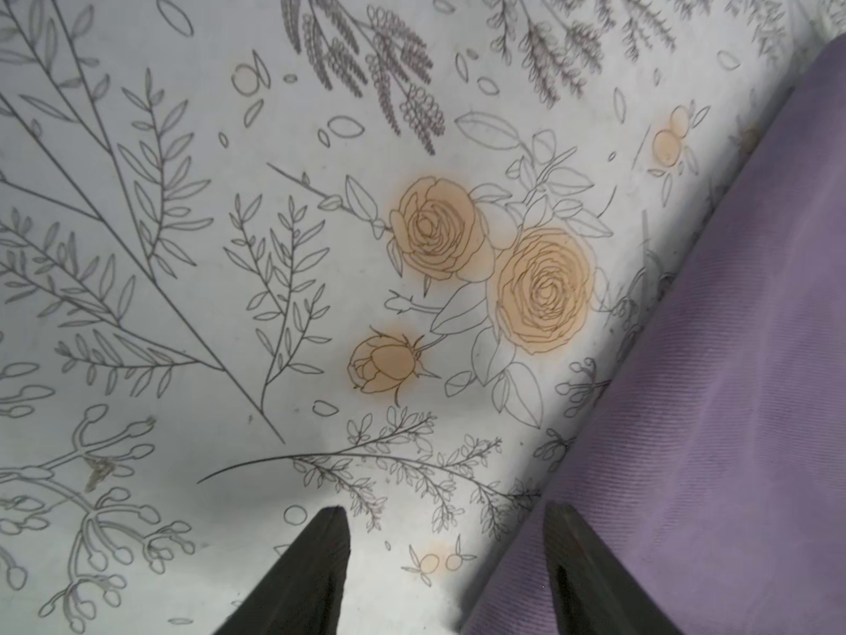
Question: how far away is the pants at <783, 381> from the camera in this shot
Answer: About 13.7 centimetres from the camera.

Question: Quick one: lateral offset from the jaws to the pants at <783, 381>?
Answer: Roughly 13.2 centimetres to the right.

